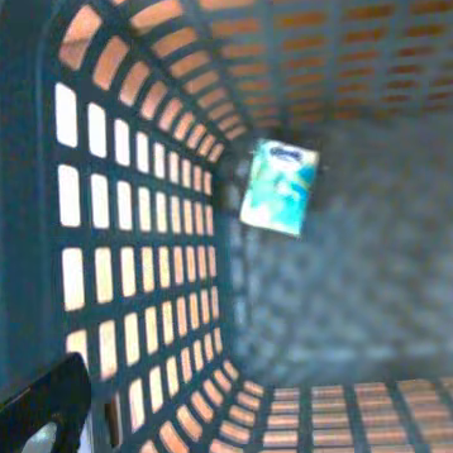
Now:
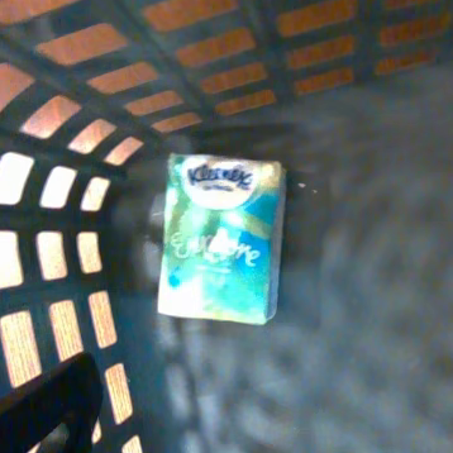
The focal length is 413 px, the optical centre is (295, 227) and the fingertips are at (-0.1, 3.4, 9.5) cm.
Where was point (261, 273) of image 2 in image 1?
[301, 208]
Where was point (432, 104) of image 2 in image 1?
[400, 136]
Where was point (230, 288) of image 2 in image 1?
[284, 213]
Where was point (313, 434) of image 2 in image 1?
[309, 305]
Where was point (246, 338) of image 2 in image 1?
[281, 247]
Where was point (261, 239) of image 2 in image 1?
[304, 190]
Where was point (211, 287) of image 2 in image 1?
[274, 211]
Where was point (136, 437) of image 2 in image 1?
[215, 286]
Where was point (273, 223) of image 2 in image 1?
[310, 183]
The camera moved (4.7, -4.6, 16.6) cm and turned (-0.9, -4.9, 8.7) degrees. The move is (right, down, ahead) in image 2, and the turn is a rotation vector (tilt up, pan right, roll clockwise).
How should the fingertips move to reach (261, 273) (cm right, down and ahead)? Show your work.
In image 1: (301, 208)
Lens distortion: small
Without the rotation = (301, 208) rotated by (0.9, 4.9, -8.7) degrees = (333, 198)
Shift in y = 198 - 273 = -75 px
Pixels from centre = 198 - 227 = -29 px
Depth = (focal length × move down - pixels from centre × move ahead) / shift = (413 × (-4.6) - (-29) × 16.6) / (-75) = (-1899.8 - (-481.4)) / (-75) = -1418.4 / (-75) = 18.9 cm
Right of the camera = (x - centre x) × depth / focal length = (261 - 295) × 18.9 / 413 = -1.6 cm
Down from the camera = (y - centre y) × depth / focal length = (273 - 227) × 18.9 / 413 = 2.1 cm
From the fingertips = (right, down, depth) - fingertips = (-1.6, 2.1, 18.9) - (-0.1, 3.4, 9.5) = (-1.5, -1.3, 9.4) cm
Would closing now pinch that exact spot? no
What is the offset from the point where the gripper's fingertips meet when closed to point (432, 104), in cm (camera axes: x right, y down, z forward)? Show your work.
In image 1: (400, 136)
Lens distortion: small, but the shift is too small to rely on once the turn is undone
Depth ≈ 20.0 cm
Right of the camera = (x - centre x) × depth / focal length = (432 - 295) × 20.0 / 413 = 6.6 cm
Down from the camera = (y - centre y) × depth / focal length = (104 - 227) × 20.0 / 413 = -6.0 cm
From the fingertips = (right, down, depth) - fingertips = (6.6, -6.0, 20.0) - (-0.1, 3.4, 9.5) = (6.7, -9.4, 10.5) cm
Would closing now pinch that exact spot? no
